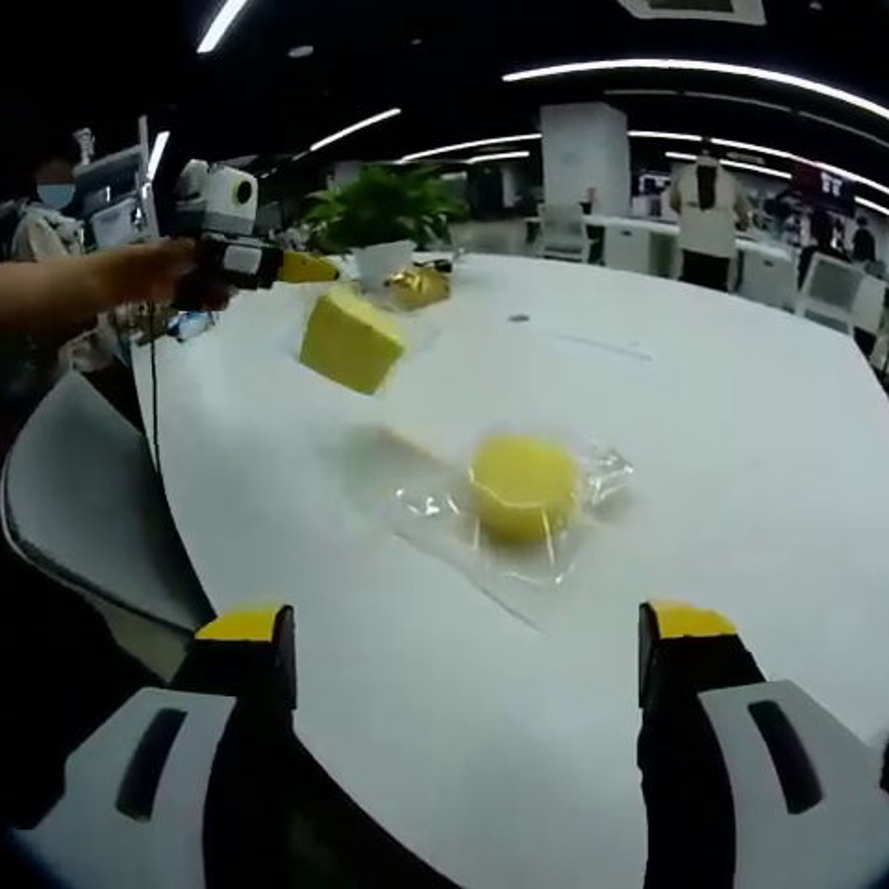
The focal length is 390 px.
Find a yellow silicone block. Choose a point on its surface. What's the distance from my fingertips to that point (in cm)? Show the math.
Where the fingertips would meet: at (497, 598), depth ≈ 12.8 cm
Yellow silicone block: at (352, 347), depth ≈ 30.0 cm
Forward = object depth - fingertip depth = 30.0 - 12.8 = 17.2 cm
Right of the fingertips ≈ -10.1 cm
Down from the fingertips ≈ -12.9 cm
Straight-line distance = √(forward² + right² + down²) = √(17.2² + (-10.1)² + (-12.9)²) = 23.8 cm
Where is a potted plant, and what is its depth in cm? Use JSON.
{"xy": [393, 212], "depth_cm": 77.9}
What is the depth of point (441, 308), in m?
0.76
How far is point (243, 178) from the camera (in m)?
0.26
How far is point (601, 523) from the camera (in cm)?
27.4
